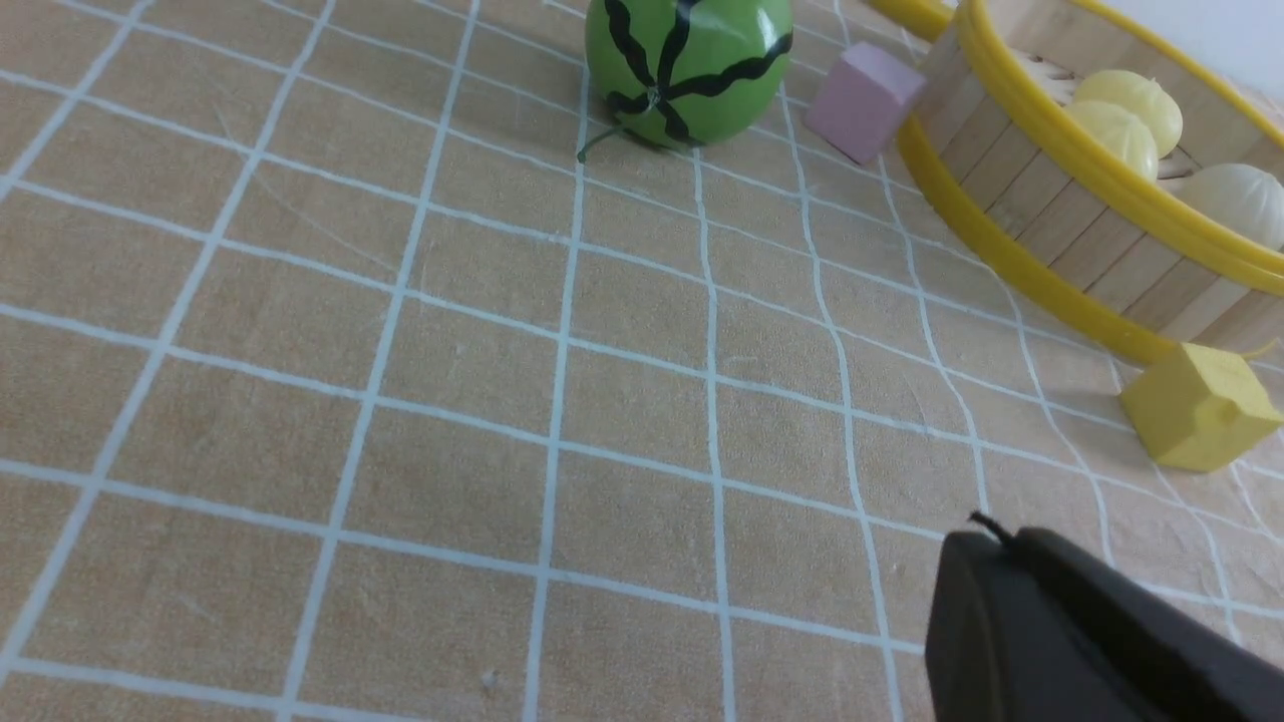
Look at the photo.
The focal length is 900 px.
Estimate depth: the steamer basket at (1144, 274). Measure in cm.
37.6cm
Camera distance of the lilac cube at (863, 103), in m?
0.400m
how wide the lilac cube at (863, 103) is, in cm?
3.9cm
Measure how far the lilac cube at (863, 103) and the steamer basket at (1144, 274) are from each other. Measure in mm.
137mm
